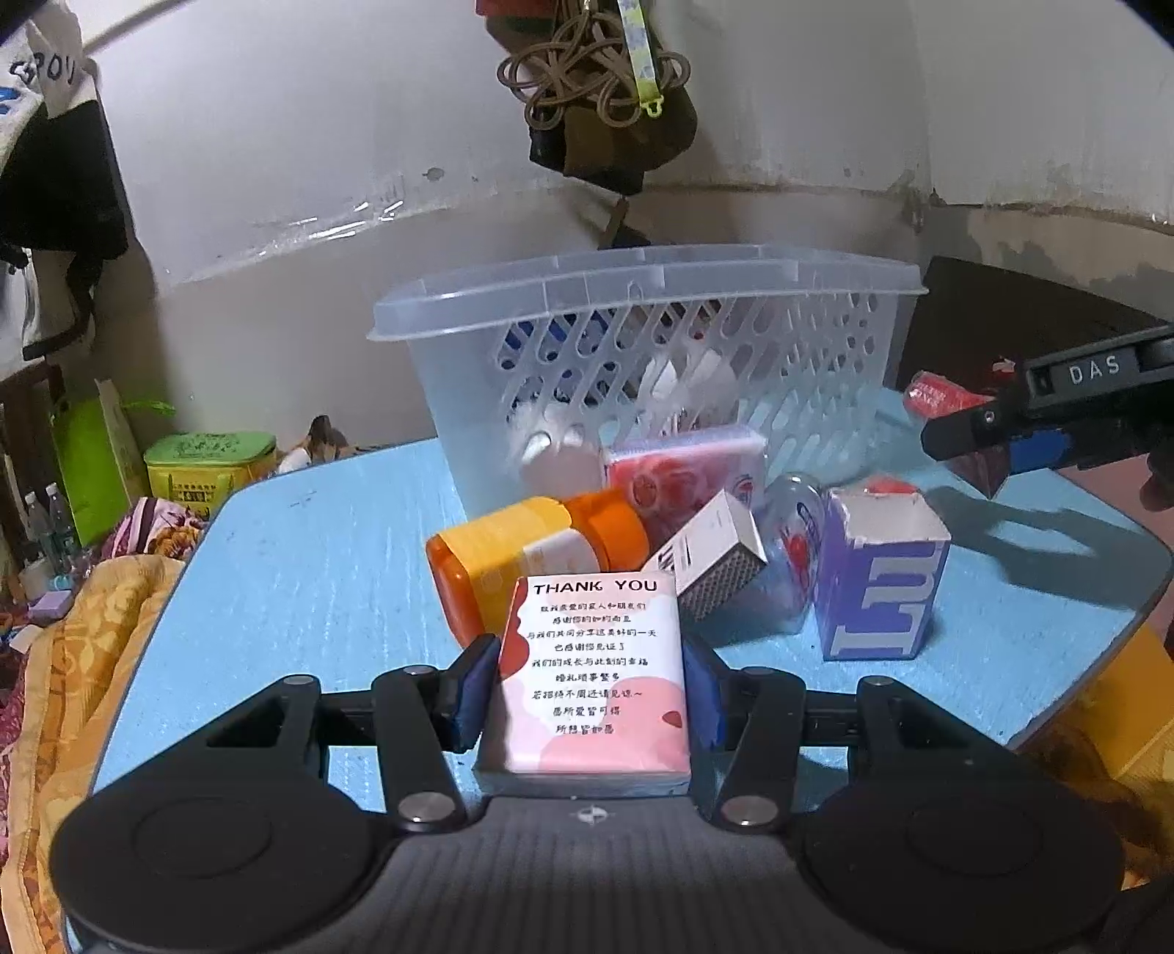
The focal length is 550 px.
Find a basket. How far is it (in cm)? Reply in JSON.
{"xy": [646, 346], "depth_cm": 21.1}
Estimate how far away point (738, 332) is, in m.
0.217
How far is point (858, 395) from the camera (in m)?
0.263
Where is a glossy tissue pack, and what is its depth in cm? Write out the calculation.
Location: (596, 672)
Edge pixels: (499, 686), (684, 682)
Size in pixels = sqrt((684 - 499)^2 + (686 - 682)^2) = 185 px
Actual size ≈ 4.2 cm
Depth = focal length * actual size / size in pixels = 550 * 4.2 / 185 = 12.5 cm
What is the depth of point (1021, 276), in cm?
78.8
